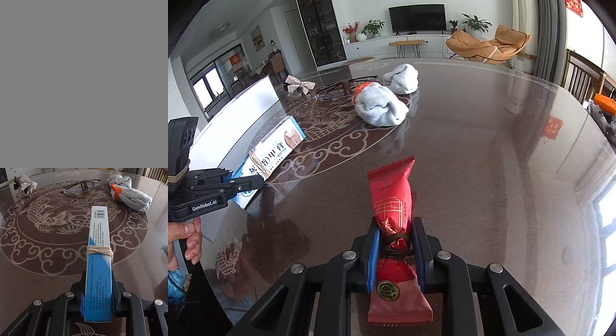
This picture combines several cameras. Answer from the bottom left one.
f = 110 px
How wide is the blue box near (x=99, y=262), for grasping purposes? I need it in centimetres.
2.1 cm
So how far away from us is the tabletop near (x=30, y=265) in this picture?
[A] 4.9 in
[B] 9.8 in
[A] 4.9 in
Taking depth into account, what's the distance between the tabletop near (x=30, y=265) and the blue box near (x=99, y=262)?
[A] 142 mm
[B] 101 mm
[B] 101 mm
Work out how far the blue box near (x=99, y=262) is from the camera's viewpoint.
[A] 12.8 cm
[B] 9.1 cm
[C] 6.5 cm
[B] 9.1 cm
